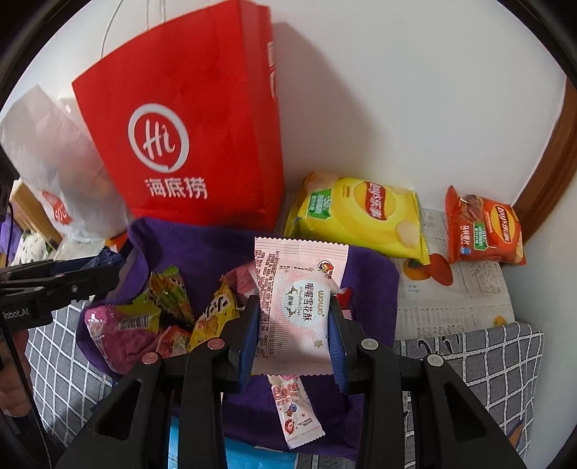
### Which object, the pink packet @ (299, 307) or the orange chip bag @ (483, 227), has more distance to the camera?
The orange chip bag

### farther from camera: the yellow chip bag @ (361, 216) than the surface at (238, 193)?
Yes

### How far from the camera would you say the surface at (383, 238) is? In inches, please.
Around 10 in

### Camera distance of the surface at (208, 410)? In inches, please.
Around 2 in

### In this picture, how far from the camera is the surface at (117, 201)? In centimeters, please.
Around 27 cm

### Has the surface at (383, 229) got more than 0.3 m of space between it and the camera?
No

